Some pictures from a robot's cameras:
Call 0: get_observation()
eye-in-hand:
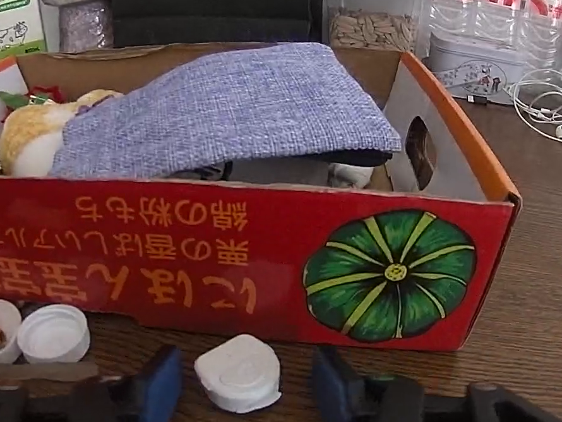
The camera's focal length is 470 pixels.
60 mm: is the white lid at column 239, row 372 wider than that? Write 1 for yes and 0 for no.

0

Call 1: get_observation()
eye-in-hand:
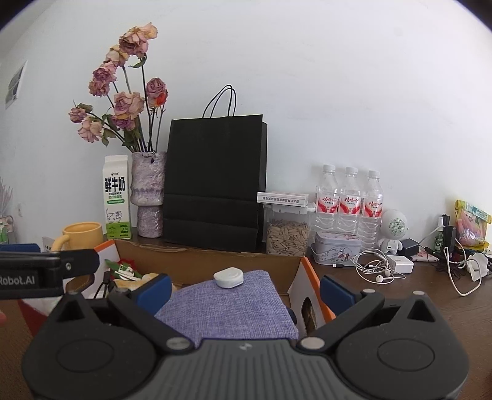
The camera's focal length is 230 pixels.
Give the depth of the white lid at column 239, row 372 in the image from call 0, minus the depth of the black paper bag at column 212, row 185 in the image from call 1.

-388 mm

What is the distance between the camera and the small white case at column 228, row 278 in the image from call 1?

216 mm

